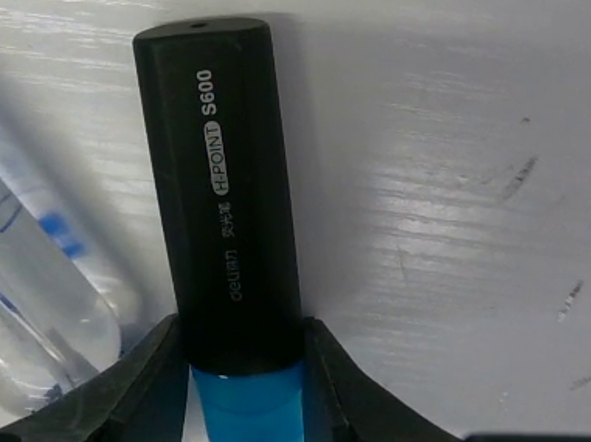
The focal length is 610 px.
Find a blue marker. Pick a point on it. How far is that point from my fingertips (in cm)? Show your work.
Where the fingertips would meet: pixel (244, 331), depth: about 14.9 cm
Blue marker: pixel (203, 70), depth: about 10.0 cm
Ahead = object depth - fingertip depth = 10.0 - 14.9 = -4.9 cm
Right of the fingertips: about -0.5 cm
Down from the fingertips: about -4.9 cm
Total distance = sqrt(ahead^2 + right^2 + down^2) = sqrt((-4.9)^2 + (-0.5)^2 + (-4.9)^2) = 6.9 cm
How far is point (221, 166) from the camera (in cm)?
10.8
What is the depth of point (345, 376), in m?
0.104
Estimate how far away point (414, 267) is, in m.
0.138
